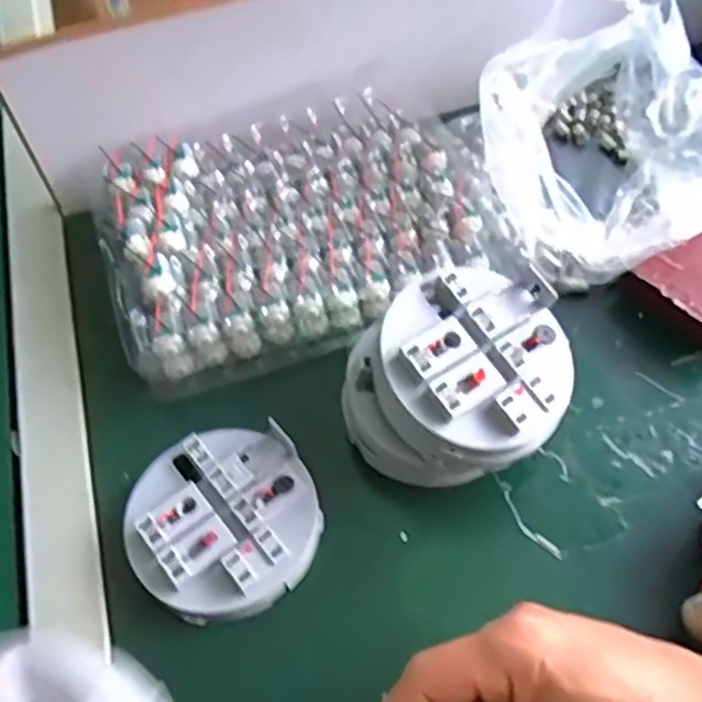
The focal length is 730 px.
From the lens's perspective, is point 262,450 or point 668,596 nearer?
point 668,596

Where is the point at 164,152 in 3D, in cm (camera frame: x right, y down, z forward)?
(-13.4, -14.3, 52.7)

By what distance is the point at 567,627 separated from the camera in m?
0.300

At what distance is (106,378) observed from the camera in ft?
1.552

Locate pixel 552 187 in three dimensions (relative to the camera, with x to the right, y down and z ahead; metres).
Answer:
(0.128, -0.103, 0.463)

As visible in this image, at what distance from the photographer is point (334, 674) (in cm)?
37.6

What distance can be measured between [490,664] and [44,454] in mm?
293

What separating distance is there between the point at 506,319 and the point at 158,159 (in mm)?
286

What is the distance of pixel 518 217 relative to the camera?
0.491 m

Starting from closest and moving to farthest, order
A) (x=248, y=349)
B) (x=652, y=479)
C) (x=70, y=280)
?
(x=652, y=479), (x=248, y=349), (x=70, y=280)

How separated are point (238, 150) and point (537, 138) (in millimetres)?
222

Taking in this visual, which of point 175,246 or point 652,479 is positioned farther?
point 175,246

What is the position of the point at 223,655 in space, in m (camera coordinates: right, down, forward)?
(-0.065, 0.155, 0.372)

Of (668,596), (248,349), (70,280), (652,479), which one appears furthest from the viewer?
(70,280)

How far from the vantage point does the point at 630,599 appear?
0.369 meters

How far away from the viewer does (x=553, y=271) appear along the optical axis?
48.2cm

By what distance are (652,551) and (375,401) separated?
16.5 cm

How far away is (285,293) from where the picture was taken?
458mm

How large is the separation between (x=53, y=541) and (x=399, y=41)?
1.334ft

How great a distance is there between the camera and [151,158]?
1.722 ft

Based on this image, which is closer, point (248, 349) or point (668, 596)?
point (668, 596)

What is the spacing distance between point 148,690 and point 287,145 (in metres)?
0.392

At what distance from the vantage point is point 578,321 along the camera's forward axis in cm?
47.2
